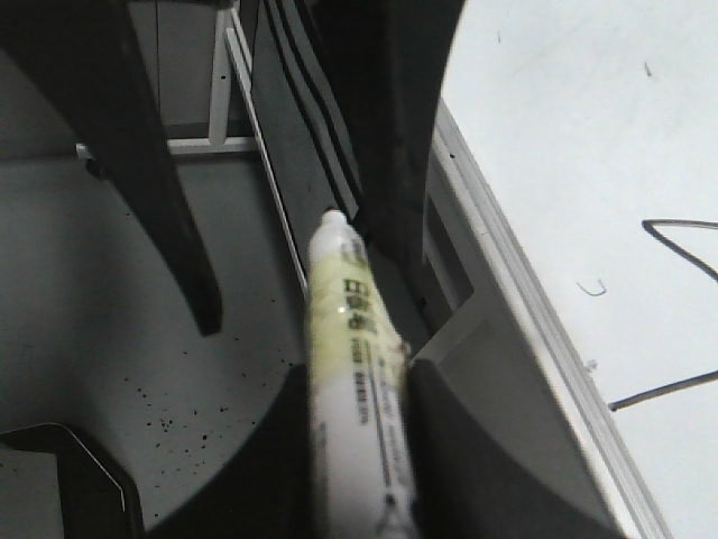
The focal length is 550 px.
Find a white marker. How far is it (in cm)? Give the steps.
Location: (357, 356)
Edge pixels: (309, 377), (401, 372)
Size in pixels = √((401 - 309)² + (377 - 372)²) = 92 px
Physical size ≈ 1.7 cm
Distance = focal length × physical size / size in pixels = 550 × 1.7 / 92 = 10.2 cm
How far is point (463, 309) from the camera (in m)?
0.401
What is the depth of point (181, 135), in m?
1.238
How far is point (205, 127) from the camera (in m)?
1.221
